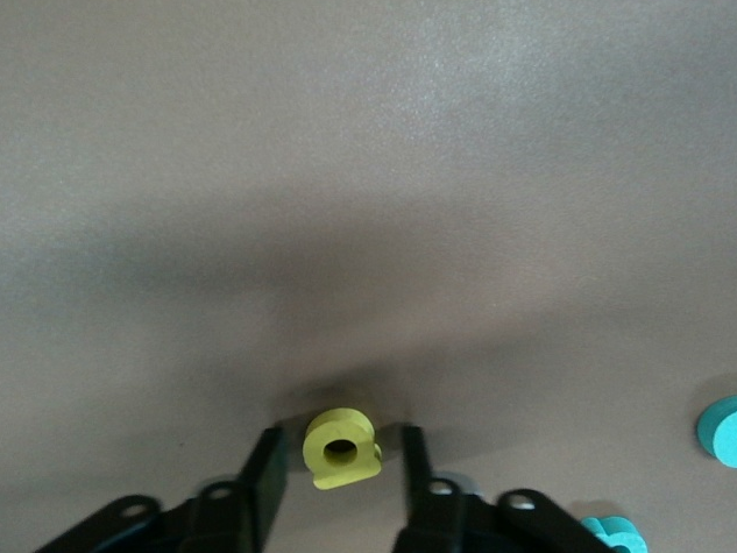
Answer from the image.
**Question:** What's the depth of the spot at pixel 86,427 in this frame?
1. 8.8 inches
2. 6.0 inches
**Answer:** 2

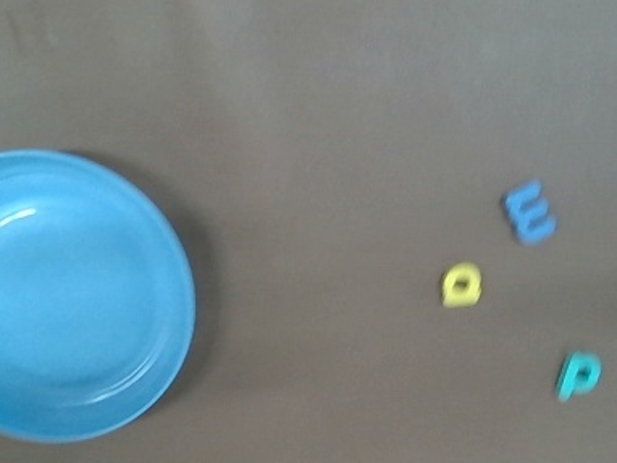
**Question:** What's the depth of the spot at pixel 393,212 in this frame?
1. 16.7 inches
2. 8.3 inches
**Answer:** 1

